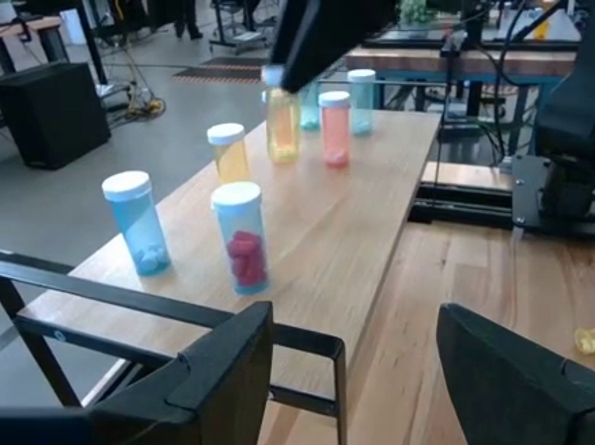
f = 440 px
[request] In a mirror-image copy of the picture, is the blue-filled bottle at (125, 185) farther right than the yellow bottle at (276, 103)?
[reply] Yes
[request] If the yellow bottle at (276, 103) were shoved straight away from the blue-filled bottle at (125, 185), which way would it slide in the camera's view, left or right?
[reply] Right
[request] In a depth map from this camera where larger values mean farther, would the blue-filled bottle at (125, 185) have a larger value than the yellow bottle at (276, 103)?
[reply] No
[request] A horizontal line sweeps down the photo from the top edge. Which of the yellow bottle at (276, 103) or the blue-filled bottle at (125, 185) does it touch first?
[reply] The yellow bottle
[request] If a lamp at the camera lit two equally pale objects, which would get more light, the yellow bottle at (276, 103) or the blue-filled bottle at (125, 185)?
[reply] The blue-filled bottle
